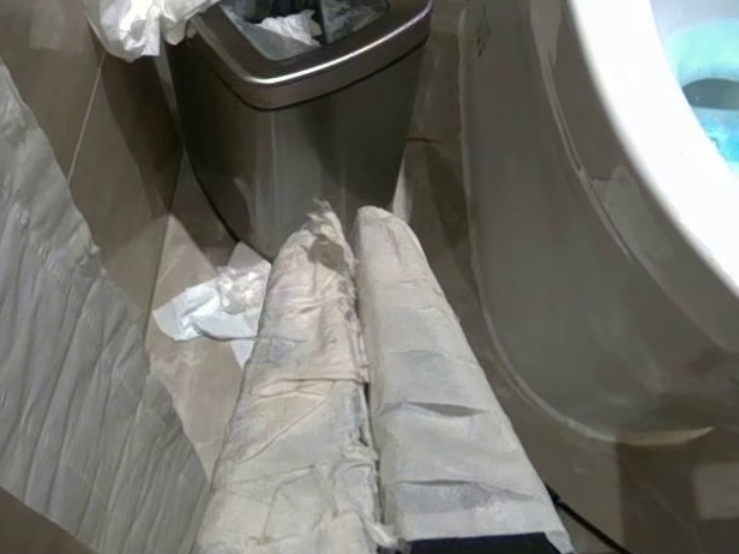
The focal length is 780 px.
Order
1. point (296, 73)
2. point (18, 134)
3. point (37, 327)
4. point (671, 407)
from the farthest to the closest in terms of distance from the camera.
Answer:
point (671, 407), point (296, 73), point (37, 327), point (18, 134)

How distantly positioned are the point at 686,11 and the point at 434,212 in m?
0.324

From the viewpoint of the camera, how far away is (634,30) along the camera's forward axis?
0.419m

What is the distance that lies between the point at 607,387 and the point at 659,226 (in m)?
0.333

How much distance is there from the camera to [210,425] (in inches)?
28.93

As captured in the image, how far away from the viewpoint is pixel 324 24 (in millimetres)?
717

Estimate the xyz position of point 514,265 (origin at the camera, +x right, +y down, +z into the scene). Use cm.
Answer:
(12.8, -1.0, 72.9)

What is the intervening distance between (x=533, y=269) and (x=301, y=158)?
0.723ft

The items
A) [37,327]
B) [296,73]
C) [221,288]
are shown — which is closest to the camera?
[37,327]

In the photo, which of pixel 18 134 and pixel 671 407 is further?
pixel 671 407

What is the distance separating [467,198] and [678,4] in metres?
0.314

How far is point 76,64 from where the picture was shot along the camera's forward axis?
0.511m

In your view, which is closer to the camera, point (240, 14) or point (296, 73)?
point (296, 73)

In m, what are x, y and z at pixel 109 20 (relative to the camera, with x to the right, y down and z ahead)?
(-0.181, -0.179, 0.528)

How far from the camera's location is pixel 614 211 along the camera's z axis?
1.416 feet

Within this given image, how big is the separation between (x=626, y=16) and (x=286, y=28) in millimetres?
387

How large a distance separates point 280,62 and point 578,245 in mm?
257

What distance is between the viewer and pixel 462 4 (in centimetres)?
103.1

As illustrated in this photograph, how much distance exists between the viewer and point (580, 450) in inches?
29.78

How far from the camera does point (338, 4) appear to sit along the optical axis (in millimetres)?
676

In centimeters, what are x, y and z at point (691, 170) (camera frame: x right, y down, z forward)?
(14.7, -4.9, 38.3)

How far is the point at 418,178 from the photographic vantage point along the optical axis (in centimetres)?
88.1

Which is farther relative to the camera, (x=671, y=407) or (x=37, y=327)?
(x=671, y=407)
